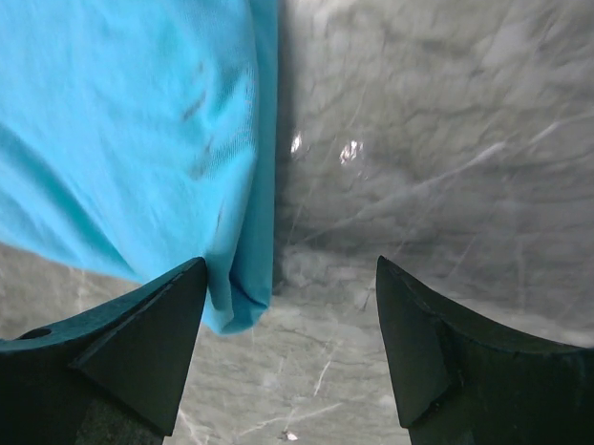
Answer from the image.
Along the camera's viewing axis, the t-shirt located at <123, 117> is 6 in out.
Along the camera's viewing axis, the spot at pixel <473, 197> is 5 in out.
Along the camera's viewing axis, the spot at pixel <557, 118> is 4 in out.
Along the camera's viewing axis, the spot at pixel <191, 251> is 6 in out.
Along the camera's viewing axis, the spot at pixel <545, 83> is 4 in out.
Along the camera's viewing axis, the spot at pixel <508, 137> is 5 in out.
